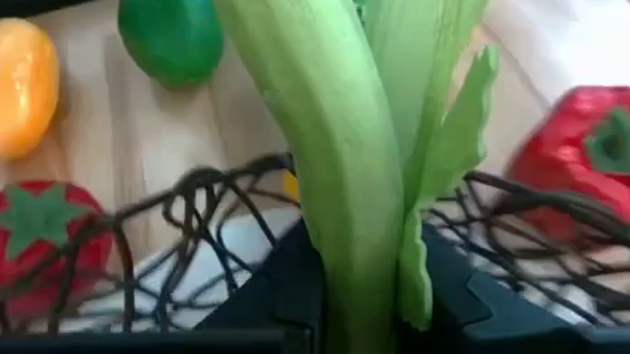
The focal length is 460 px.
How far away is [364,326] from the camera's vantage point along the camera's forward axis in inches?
3.38

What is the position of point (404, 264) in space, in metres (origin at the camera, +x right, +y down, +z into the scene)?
(0.015, 0.015, 0.081)

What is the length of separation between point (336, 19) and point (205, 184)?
0.236m

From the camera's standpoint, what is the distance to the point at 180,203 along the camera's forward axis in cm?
29.3

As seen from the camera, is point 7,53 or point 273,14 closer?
point 273,14

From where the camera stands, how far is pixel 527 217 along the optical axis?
0.256 m

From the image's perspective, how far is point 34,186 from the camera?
0.789 feet

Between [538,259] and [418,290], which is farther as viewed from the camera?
[538,259]

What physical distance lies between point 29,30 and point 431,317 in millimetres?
340

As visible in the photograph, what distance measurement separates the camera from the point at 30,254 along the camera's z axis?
22.5 cm

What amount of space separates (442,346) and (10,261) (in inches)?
8.99

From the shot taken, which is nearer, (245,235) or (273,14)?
(273,14)

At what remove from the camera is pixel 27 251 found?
0.225 metres

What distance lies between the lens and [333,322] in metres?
0.085

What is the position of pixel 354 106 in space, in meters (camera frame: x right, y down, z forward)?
(0.006, -0.011, 0.074)

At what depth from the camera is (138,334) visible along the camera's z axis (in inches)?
1.46

